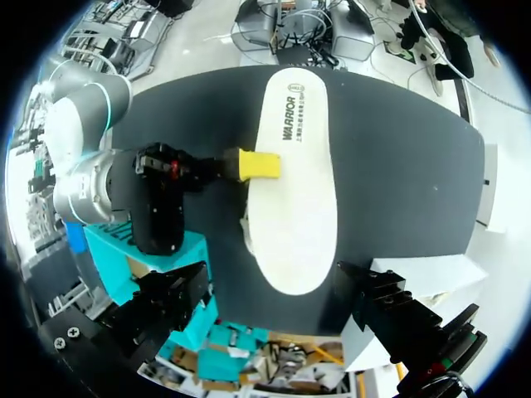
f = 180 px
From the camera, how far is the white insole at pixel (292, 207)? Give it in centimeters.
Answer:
Approx. 15.8 cm
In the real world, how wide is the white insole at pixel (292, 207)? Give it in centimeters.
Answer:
Approx. 7.6 cm
